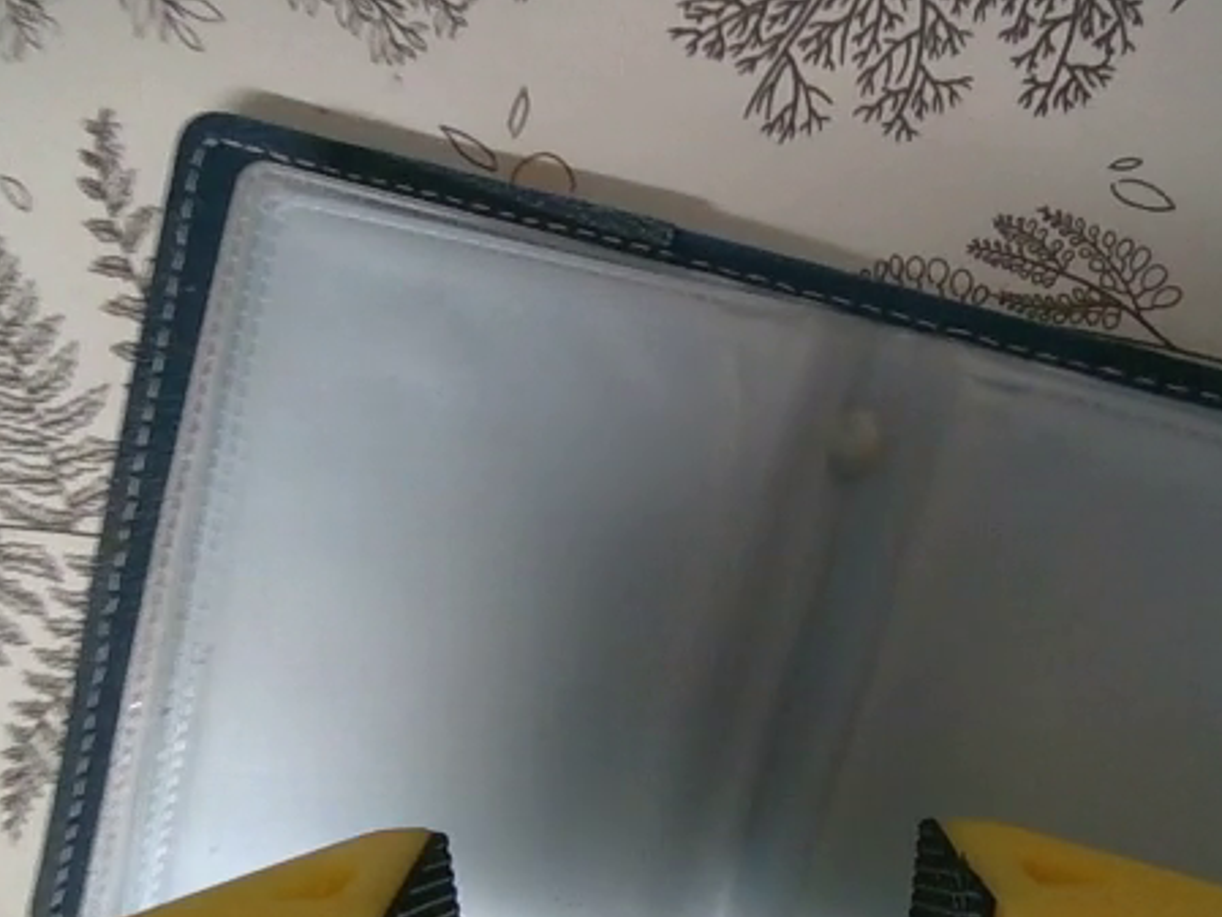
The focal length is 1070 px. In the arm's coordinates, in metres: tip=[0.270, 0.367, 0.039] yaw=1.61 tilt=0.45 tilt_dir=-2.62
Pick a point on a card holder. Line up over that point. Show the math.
Card holder: pixel (613, 580)
Going straight down, the gripper lands at: (717, 807)
Offset right in the image ~ -0.010 m
Offset up in the image ~ 0.023 m
Image right, in the arm's axes = (cos(yaw), sin(yaw)) = (cos(1.61), sin(1.61)) = (-0.039, 0.999)
Image up, in the arm's axes = (-sin(yaw), cos(yaw)) = (-0.999, -0.039)
Move = offset right * image right + offset up * image up = -0.010 * (-0.039, 0.999) + 0.023 * (-0.999, -0.039) = (-0.023, -0.011) m
Target = tip + move = (0.270, 0.367) + (-0.023, -0.011) = (0.247, 0.356) m
Length of the move = sqrt((-0.023)**2 + (-0.011)**2) = 0.025 m
Already lined up (within 0.02 m)? 0.025 >= 0.02, so no
